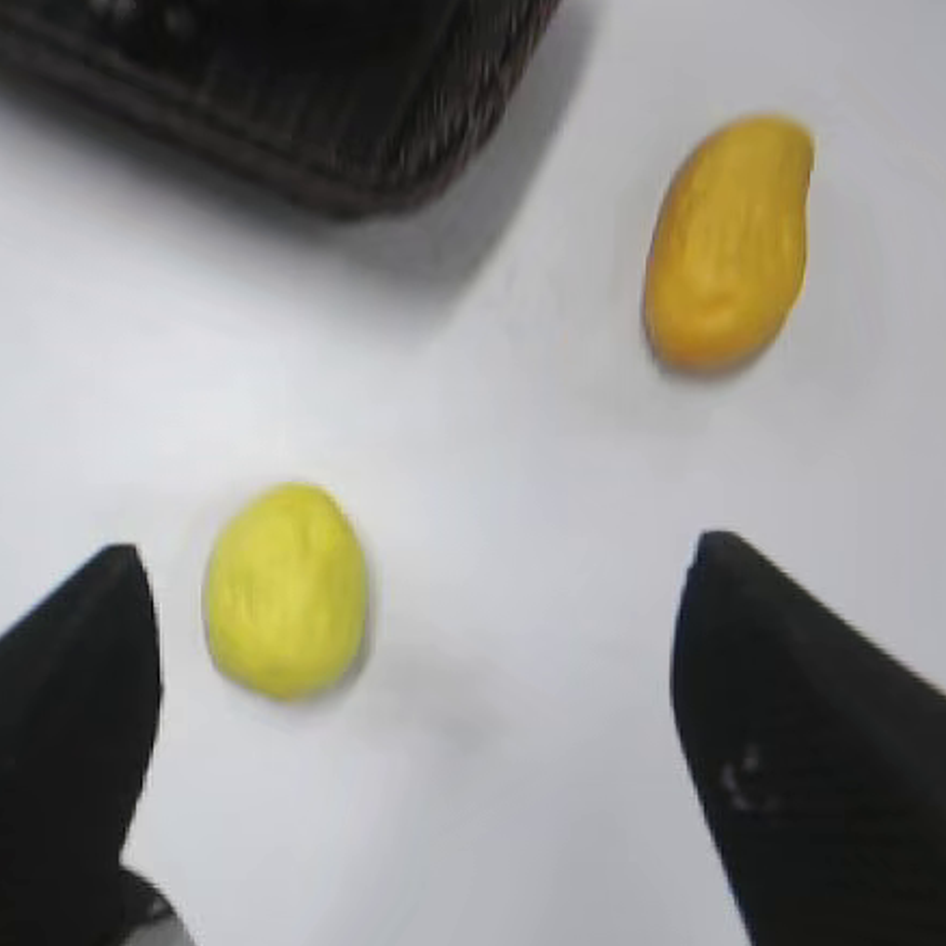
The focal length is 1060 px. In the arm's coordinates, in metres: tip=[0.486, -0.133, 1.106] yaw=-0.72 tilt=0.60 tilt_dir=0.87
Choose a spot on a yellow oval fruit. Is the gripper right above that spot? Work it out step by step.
Yellow oval fruit: pixel (284, 588)
Where the gripper would land: (420, 602)
Error right in the image ≈ -0.049 m
Error up in the image ≈ 0.006 m
Image right, in the arm's axes = (cos(yaw), sin(yaw)) = (cos(-0.72), sin(-0.72)) = (0.752, -0.659)
Image up, in the arm's axes = (-sin(yaw), cos(yaw)) = (0.659, 0.752)
Move = error right × image right + error up × image up = -0.049 × (0.752, -0.659) + 0.006 × (0.659, 0.752) = (-0.033, 0.037) m
New position = tip + move = (0.486, -0.133) + (-0.033, 0.037) = (0.453, -0.096) m
Length of the move = √((-0.033)² + 0.037²) = 0.050 m
Lined up (within 0.02 m)? 0.050 ≥ 0.02, so no
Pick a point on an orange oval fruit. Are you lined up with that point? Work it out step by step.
Orange oval fruit: pixel (731, 242)
Where the gripper would land: (420, 602)
Error right in the image ≈ 0.125 m
Error up in the image ≈ 0.141 m
Image right, in the arm's axes = (cos(yaw), sin(yaw)) = (cos(-0.72), sin(-0.72)) = (0.752, -0.659)
Image up, in the arm's axes = (-sin(yaw), cos(yaw)) = (0.659, 0.752)
Move = error right × image right + error up × image up = 0.125 × (0.752, -0.659) + 0.141 × (0.659, 0.752) = (0.187, 0.024) m
New position = tip + move = (0.486, -0.133) + (0.187, 0.024) = (0.673, -0.109) m
Length of the move = √(0.187² + 0.024²) = 0.189 m
Lined up (within 0.02 m)? 0.189 ≥ 0.02, so no
